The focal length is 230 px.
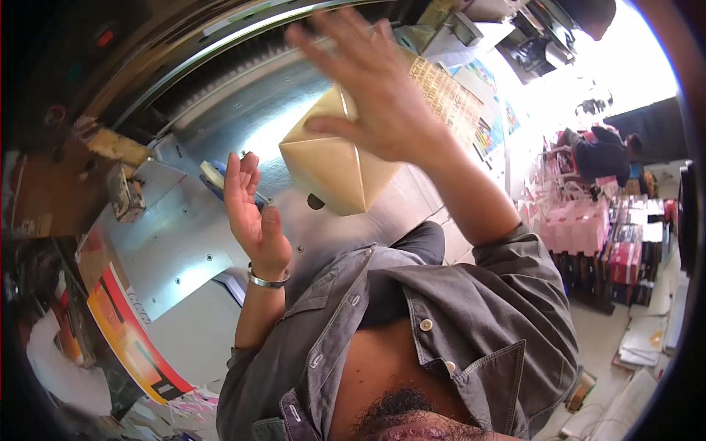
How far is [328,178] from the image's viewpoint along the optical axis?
331mm

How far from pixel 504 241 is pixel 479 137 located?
0.47 m

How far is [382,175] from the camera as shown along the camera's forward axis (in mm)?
330

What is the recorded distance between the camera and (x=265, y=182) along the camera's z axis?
0.49 m

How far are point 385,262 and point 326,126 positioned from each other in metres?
0.23

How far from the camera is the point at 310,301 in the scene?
0.27 meters

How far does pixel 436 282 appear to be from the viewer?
22.6cm

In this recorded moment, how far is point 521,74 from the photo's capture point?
3.644ft

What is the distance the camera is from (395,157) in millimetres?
217

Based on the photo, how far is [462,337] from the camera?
0.524 ft

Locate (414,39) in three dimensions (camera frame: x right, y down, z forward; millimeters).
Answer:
(201, -539, 493)

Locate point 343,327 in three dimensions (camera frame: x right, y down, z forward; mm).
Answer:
(-3, 103, 202)

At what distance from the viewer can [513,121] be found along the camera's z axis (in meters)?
0.60

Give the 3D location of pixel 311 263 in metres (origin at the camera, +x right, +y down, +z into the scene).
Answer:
(-0.092, 0.110, 0.582)
